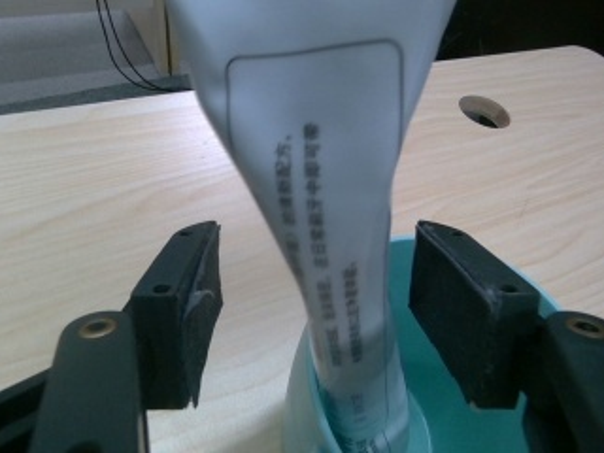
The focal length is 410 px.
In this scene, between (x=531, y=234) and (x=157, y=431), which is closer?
(x=157, y=431)

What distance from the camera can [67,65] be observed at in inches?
51.02

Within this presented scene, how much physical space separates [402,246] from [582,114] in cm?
39.8

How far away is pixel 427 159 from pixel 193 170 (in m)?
0.183

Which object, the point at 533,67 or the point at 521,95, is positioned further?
the point at 533,67

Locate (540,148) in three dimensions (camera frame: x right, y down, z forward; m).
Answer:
(0.211, -0.069, 0.373)

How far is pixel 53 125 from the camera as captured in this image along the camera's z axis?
0.914 feet

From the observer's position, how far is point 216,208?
10.25 inches

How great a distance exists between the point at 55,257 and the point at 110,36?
4.928 feet

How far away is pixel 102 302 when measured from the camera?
207 mm

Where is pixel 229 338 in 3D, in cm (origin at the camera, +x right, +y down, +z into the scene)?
(-3.8, 5.8, 21.0)

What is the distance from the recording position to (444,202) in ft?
0.995

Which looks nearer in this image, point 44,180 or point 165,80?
point 44,180

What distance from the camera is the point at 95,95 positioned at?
123.6cm

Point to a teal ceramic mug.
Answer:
(455, 399)

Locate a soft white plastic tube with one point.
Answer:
(321,189)

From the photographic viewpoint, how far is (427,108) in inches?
14.89

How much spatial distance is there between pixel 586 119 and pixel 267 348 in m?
0.402

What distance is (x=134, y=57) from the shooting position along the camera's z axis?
1.393 m
